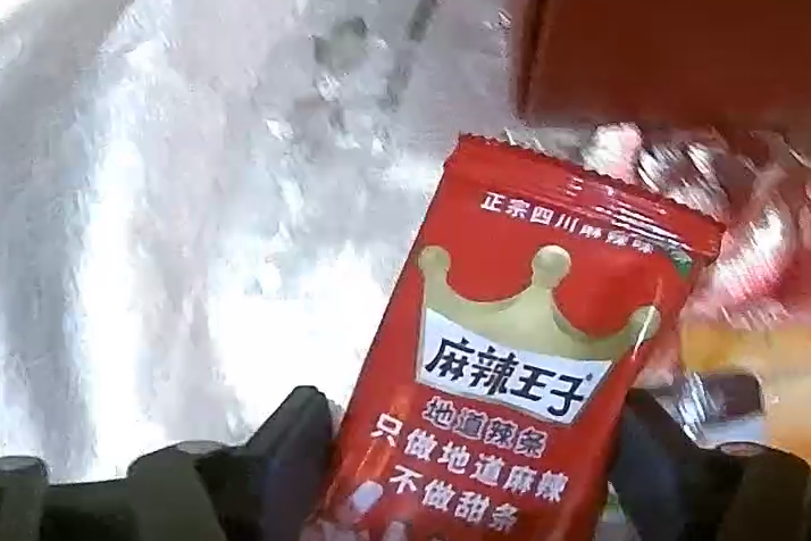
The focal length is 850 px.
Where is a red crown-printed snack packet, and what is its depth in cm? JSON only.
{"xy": [452, 526], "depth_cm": 14.1}
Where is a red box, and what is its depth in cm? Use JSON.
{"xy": [648, 8], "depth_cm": 16.1}
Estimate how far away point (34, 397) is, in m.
0.161
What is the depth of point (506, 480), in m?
0.144
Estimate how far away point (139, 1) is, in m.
0.203
